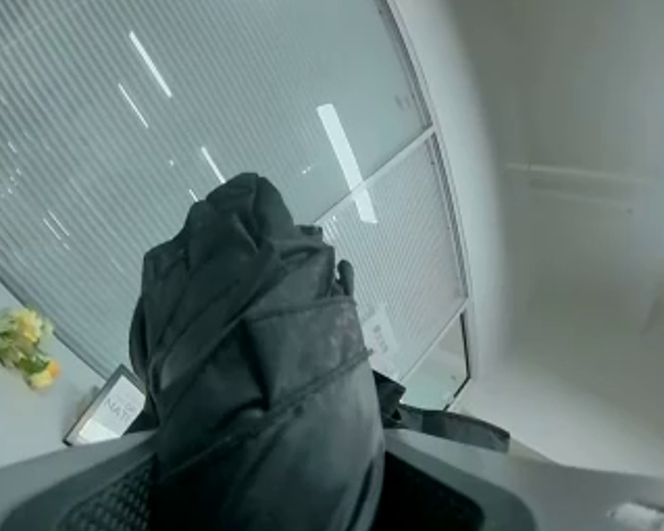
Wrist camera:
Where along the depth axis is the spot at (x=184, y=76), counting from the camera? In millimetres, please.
Roughly 728 mm from the viewpoint.
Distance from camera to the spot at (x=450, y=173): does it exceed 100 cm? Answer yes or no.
yes
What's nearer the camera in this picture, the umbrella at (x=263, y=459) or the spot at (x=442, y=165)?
The umbrella at (x=263, y=459) is closer.
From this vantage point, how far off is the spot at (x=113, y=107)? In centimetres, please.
Around 62.9 cm.
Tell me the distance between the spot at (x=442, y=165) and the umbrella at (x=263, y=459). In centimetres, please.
It's about 169.1 cm.
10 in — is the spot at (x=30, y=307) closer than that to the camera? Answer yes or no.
no
